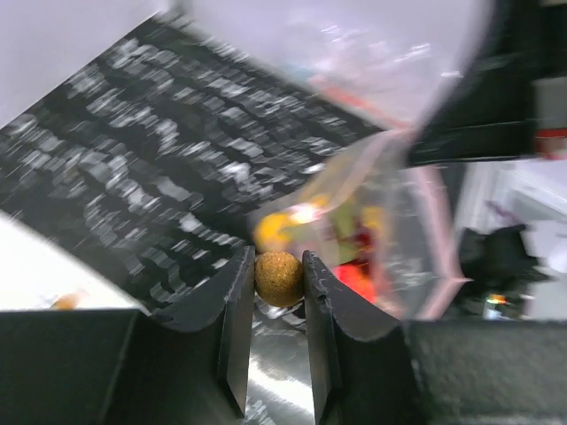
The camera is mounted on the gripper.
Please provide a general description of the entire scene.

Two dark gripper fingers hold a small, round, orange-brown object in the lower part of the view. Behind them, the blurred background shows a dark surface with rows of light marks and a translucent bag containing yellow, green and red items. Pale surfaces and other dark, indistinct objects lie around the edges.

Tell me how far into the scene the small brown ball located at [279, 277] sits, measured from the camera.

0.136 m

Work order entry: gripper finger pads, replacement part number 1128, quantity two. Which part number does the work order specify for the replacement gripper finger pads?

Part number 1128

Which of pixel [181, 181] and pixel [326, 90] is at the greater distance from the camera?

pixel [326, 90]

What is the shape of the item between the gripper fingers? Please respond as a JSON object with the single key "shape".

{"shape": "round"}

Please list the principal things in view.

Gripper fingers, small round object, translucent bag with colourful contents, dark patterned surface

